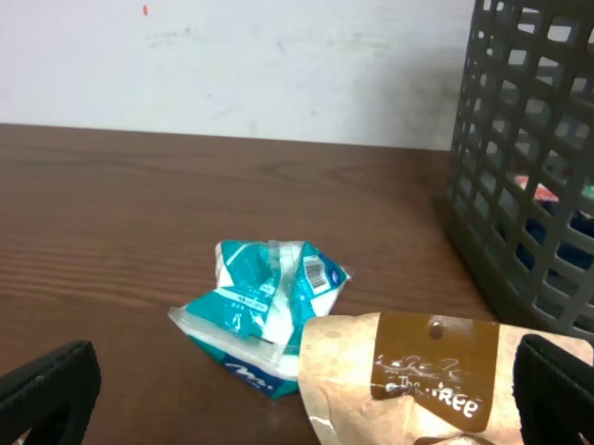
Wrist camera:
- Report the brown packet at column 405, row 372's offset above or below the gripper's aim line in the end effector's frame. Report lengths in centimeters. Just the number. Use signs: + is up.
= -10.4
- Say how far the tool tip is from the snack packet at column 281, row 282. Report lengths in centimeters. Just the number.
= 17.5
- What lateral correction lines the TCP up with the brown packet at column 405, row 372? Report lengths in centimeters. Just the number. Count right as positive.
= 6.7
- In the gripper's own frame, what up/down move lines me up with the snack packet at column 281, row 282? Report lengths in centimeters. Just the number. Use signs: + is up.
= -8.2
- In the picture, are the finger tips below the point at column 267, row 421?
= no
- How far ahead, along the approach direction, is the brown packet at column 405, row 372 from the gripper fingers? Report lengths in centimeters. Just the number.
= 9.7
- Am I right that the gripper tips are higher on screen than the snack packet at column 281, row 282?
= no
